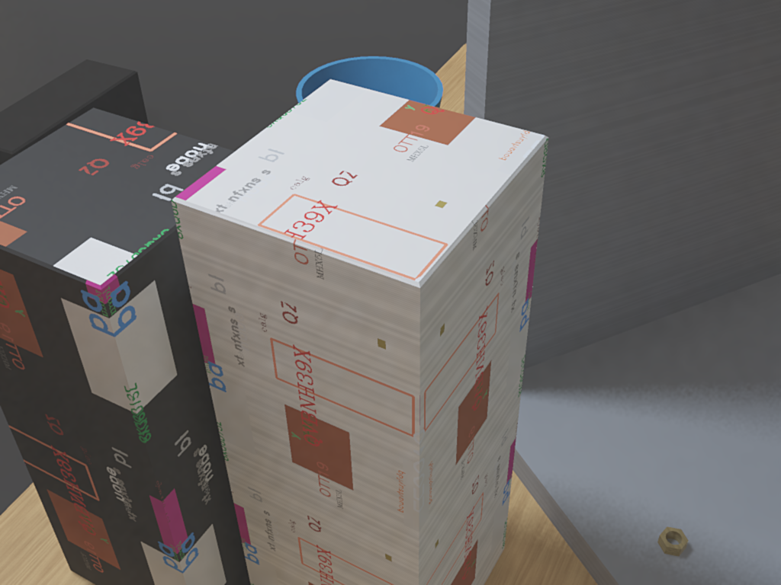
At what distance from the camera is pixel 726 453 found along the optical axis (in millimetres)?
401

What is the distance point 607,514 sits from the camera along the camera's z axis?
377 mm

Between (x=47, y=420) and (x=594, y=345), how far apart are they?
0.263 metres

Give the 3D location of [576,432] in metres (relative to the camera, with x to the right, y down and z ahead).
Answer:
(0.083, 0.063, 0.411)

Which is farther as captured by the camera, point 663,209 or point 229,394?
point 663,209

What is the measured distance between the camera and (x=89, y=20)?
111.95 inches

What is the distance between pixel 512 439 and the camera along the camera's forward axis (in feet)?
1.090

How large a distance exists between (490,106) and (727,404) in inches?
7.44

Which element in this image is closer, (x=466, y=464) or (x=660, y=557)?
(x=466, y=464)

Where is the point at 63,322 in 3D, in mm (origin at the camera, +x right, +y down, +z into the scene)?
(-91, 8, 256)

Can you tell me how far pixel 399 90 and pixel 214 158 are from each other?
29.8 cm

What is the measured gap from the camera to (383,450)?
25.1cm

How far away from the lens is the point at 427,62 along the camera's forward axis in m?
2.581

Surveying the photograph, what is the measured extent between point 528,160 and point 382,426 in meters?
0.081

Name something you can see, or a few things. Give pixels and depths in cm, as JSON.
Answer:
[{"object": "box", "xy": [368, 334], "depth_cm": 22.6}]

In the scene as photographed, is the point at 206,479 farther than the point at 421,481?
Yes

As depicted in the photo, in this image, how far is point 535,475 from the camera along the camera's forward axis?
394 mm

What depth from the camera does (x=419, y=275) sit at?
0.209 metres
